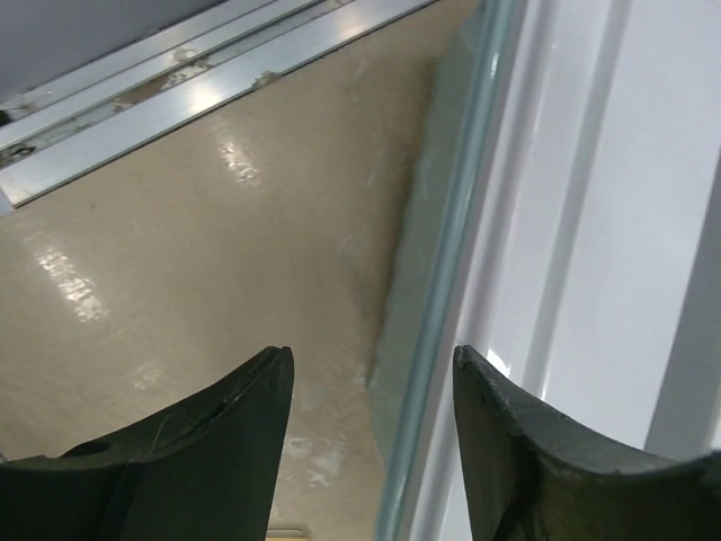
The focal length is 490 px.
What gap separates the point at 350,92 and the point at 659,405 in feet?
0.78

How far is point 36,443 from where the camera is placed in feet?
0.97

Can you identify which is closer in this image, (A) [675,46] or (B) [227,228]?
(A) [675,46]

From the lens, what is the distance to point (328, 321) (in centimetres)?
31.8

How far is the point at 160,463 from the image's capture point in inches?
2.60

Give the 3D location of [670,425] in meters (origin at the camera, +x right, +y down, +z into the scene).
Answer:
(0.129, 0.064, 0.190)

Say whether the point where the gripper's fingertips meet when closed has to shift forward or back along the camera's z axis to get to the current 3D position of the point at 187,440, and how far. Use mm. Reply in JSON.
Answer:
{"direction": "back", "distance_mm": 70}

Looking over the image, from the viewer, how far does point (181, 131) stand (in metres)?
0.29

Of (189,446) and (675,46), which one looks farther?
(675,46)

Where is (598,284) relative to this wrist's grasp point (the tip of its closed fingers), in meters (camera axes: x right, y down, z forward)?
(0.085, -0.021, 0.026)

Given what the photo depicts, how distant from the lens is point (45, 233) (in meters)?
0.28

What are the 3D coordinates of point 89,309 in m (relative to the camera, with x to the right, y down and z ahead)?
(-0.157, 0.023, 0.291)

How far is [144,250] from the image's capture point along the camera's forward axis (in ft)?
0.96

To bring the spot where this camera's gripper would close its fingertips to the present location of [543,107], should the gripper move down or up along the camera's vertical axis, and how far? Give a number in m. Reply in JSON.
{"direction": "up", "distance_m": 0.081}

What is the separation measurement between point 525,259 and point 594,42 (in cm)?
7.8

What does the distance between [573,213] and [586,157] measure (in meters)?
0.02

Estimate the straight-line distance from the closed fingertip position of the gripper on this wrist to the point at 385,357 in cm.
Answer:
18.4

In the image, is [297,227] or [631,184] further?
[297,227]

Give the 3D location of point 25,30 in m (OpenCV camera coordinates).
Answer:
(-0.161, -0.115, 0.244)

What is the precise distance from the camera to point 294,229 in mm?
306

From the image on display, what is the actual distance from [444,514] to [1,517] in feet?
0.49

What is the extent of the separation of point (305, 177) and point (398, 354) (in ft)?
0.43

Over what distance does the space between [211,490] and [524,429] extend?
2.13 inches

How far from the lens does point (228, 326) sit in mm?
307

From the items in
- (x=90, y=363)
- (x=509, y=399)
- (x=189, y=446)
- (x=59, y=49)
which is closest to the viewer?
(x=189, y=446)

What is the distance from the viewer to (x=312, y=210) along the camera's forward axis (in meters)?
0.31

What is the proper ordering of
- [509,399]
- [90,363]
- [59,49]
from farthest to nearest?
1. [90,363]
2. [59,49]
3. [509,399]
